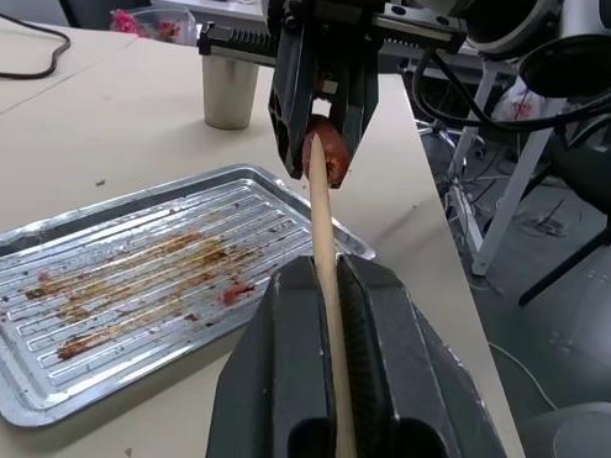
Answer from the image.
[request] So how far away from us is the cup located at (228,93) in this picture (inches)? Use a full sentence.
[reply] Along the camera's viewing axis, the cup located at (228,93) is 18.5 in out.
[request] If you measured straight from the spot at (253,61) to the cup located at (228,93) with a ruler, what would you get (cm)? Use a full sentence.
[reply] From the spot at (253,61) to the cup located at (228,93) it is 23.6 cm.
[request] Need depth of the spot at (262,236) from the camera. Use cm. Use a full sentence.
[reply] From where the picture was taken, the spot at (262,236) is about 33.4 cm away.
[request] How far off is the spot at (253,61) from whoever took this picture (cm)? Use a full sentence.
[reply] Measured from the camera, the spot at (253,61) is 24.5 cm away.
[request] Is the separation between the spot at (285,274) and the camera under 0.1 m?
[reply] yep
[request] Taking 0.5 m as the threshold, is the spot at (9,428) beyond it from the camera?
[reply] nope
